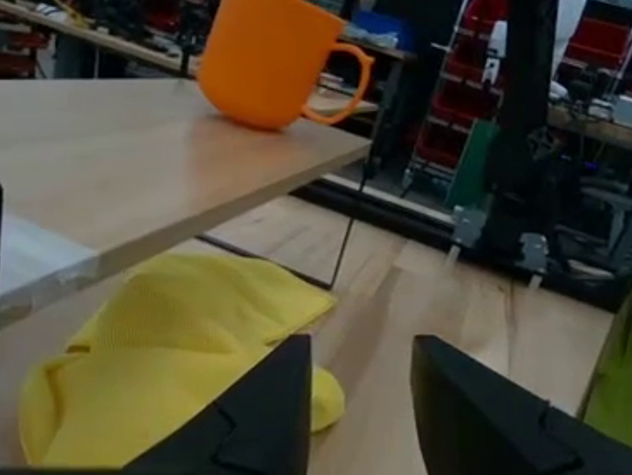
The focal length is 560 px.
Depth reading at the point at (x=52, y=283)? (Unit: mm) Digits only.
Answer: 167
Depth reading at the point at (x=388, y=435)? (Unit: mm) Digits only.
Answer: 365
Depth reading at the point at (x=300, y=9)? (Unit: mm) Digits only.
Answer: 390
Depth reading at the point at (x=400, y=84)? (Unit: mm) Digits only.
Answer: 3657
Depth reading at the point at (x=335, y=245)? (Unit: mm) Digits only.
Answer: 660
